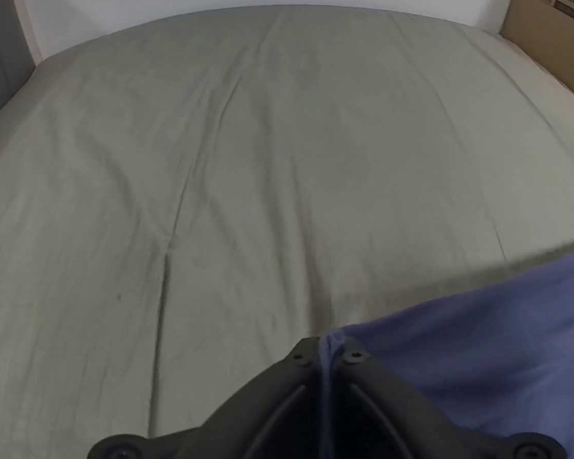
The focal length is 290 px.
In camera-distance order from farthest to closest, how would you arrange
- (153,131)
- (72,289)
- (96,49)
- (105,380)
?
1. (96,49)
2. (153,131)
3. (72,289)
4. (105,380)

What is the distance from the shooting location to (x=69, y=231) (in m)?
0.22

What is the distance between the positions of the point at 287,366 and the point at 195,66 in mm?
440

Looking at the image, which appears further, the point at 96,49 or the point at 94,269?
the point at 96,49

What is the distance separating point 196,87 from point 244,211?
229 millimetres

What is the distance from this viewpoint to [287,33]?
46.5cm

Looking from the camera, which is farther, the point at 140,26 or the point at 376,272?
the point at 140,26

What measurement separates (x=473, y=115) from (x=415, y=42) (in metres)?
0.28

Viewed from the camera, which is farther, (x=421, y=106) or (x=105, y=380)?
(x=421, y=106)

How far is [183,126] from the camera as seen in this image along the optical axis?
29.6 cm

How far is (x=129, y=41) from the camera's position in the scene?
513mm

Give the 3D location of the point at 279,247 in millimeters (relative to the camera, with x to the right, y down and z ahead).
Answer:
(-5, 13, 207)

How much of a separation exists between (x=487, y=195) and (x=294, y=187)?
0.18 metres

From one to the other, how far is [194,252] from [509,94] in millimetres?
547

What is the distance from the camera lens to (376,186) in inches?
9.40

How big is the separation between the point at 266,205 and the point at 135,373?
0.15 metres

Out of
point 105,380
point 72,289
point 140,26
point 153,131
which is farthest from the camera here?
point 140,26

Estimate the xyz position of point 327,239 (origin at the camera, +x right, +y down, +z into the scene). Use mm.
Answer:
(29, 8, 210)

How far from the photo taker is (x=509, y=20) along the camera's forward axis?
2.020 feet

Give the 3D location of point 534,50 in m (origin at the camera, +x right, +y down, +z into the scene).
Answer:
(0.757, -0.568, 0.562)

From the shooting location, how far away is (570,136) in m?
0.31

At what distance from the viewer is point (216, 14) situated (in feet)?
1.92

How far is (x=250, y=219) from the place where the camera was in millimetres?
221
